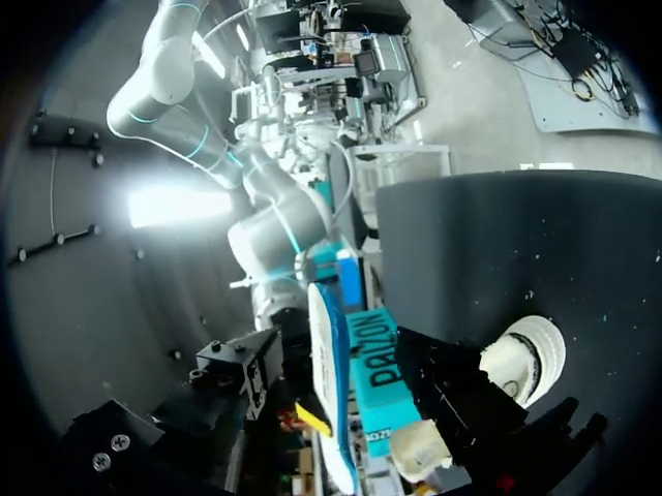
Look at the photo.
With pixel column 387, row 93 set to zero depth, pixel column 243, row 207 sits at 3.2 meters.
